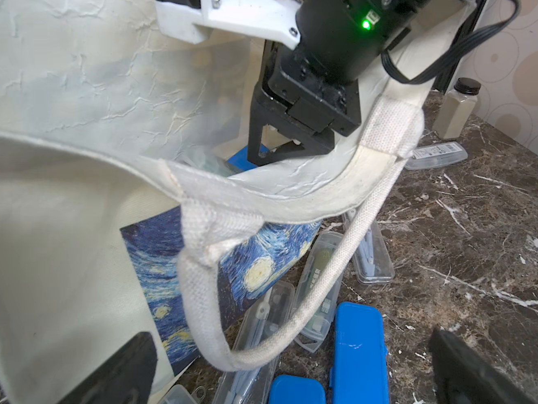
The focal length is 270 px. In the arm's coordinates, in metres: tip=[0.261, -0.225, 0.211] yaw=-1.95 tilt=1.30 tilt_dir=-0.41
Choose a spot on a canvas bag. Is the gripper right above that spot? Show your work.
Canvas bag: pixel (40, 87)
Going straight down, the gripper lands: below the image
Offset right in the image ≈ -0.173 m
Offset up in the image ≈ 0.147 m
Image right, in the arm's axes = (cos(yaw), sin(yaw)) = (cos(-1.95), sin(-1.95)) = (-0.370, -0.929)
Image up, in the arm's axes = (-sin(yaw), cos(yaw)) = (0.929, -0.370)
Move = offset right × image right + offset up × image up = -0.173 × (-0.370, -0.929) + 0.147 × (0.929, -0.370) = (0.201, 0.106) m
Target = tip + move = (0.261, -0.225) + (0.201, 0.106) = (0.462, -0.119) m
Distance to move = √(0.201² + 0.106²) = 0.227 m
Lined up (within 0.02 m)? 0.227 ≥ 0.02, so no
